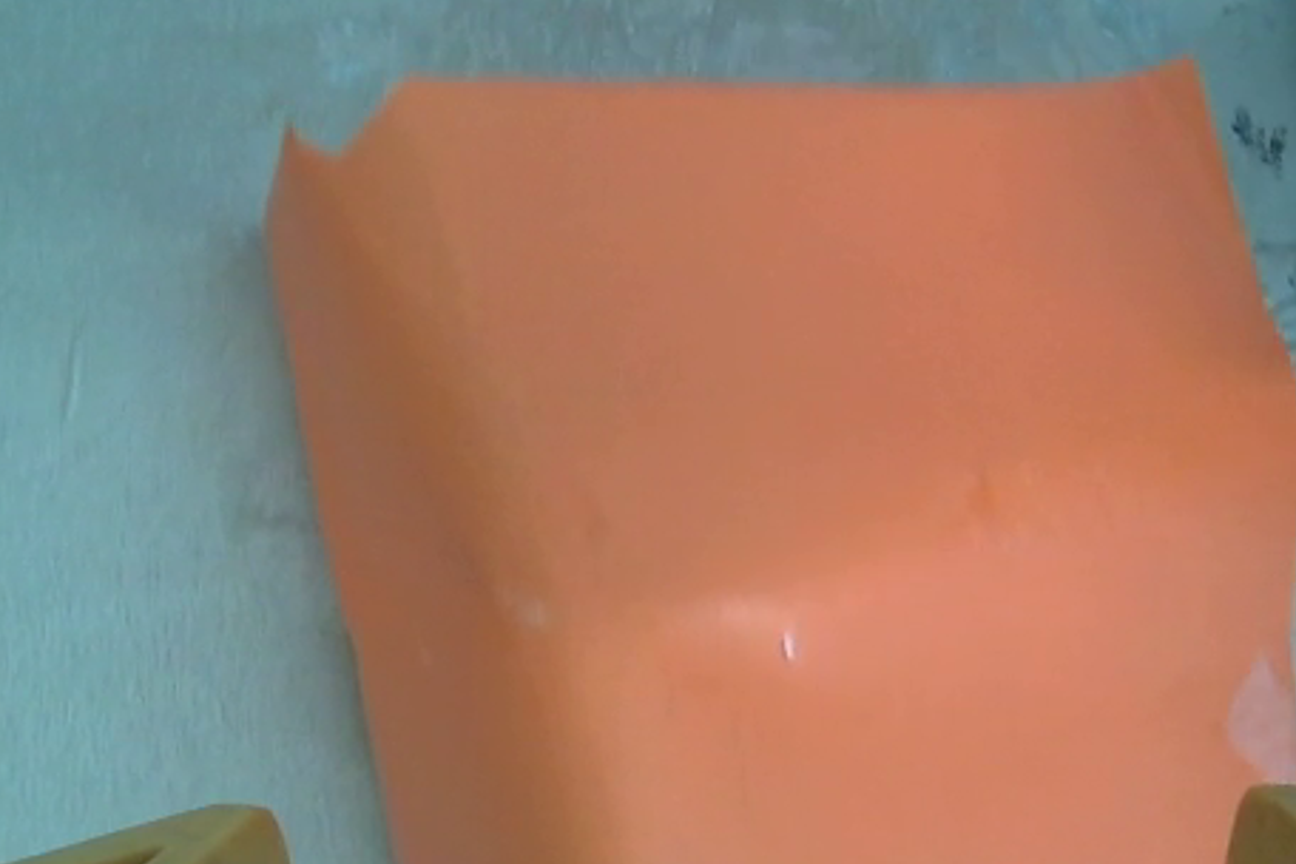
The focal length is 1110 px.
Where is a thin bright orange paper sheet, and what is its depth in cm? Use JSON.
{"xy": [802, 453], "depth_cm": 14.5}
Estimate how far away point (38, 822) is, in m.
0.16
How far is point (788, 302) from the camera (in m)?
0.15
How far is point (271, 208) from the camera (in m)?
0.17
